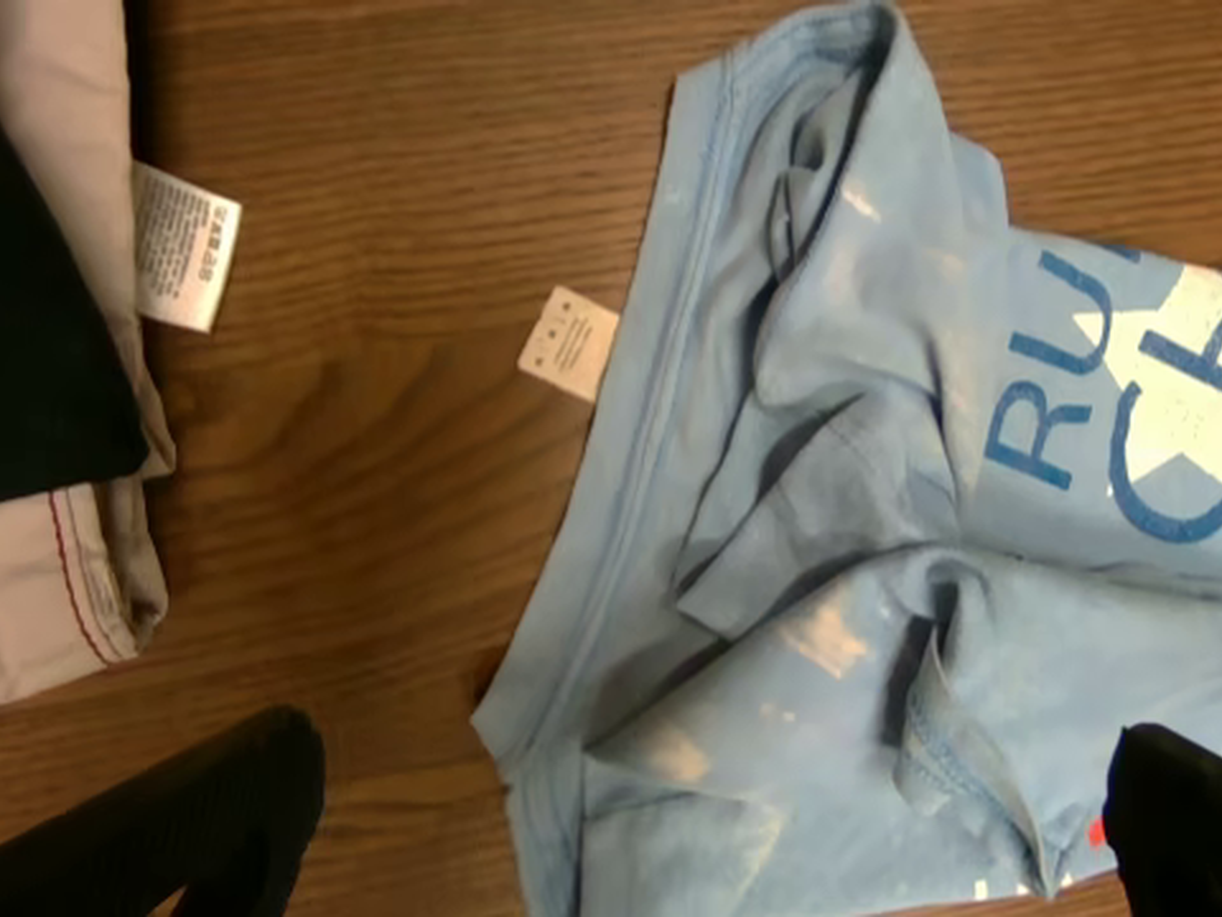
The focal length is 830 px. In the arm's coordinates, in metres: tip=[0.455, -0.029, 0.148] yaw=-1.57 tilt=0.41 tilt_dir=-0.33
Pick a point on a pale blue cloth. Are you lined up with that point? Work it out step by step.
Pale blue cloth: pixel (1032, 487)
Going straight down, the gripper lands at: (644, 538)
Gap right in the image ~ 0.122 m
Gap up in the image ~ 0.015 m
Image right, in the arm's axes = (cos(yaw), sin(yaw)) = (cos(-1.57), sin(-1.57)) = (0.001, -1.000)
Image up, in the arm's axes = (-sin(yaw), cos(yaw)) = (1.000, 0.001)
Move = gap right * image right + gap up * image up = 0.122 * (0.001, -1.000) + 0.015 * (1.000, 0.001) = (0.015, -0.122) m
Target = tip + move = (0.455, -0.029) + (0.015, -0.122) = (0.470, -0.151) m
Length of the move = sqrt(0.015**2 + (-0.122)**2) = 0.123 m
Lined up (within 0.02 m)? 0.123 >= 0.02, so no
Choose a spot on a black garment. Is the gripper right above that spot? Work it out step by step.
Black garment: pixel (19, 398)
Going straight down, the gripper lands at: (644, 538)
Gap right in the image ~ -0.122 m
Gap up in the image ~ 0.039 m
Image right, in the arm's axes = (cos(yaw), sin(yaw)) = (cos(-1.57), sin(-1.57)) = (0.001, -1.000)
Image up, in the arm's axes = (-sin(yaw), cos(yaw)) = (1.000, 0.001)
Move = gap right * image right + gap up * image up = -0.122 * (0.001, -1.000) + 0.039 * (1.000, 0.001) = (0.039, 0.122) m
Target = tip + move = (0.455, -0.029) + (0.039, 0.122) = (0.494, 0.093) m
Length of the move = sqrt(0.039**2 + 0.122**2) = 0.128 m
Lined up (within 0.02 m)? 0.128 >= 0.02, so no
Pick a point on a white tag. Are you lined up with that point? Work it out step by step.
White tag: pixel (189, 217)
Going straight down, the gripper lands at: (644, 538)
Gap right in the image ~ -0.121 m
Gap up in the image ~ 0.087 m
Image right, in the arm's axes = (cos(yaw), sin(yaw)) = (cos(-1.57), sin(-1.57)) = (0.001, -1.000)
Image up, in the arm's axes = (-sin(yaw), cos(yaw)) = (1.000, 0.001)
Move = gap right * image right + gap up * image up = -0.121 * (0.001, -1.000) + 0.087 * (1.000, 0.001) = (0.087, 0.121) m
Target = tip + move = (0.455, -0.029) + (0.087, 0.121) = (0.542, 0.092) m
Length of the move = sqrt(0.087**2 + 0.121**2) = 0.149 m
Lined up (within 0.02 m)? 0.149 >= 0.02, so no
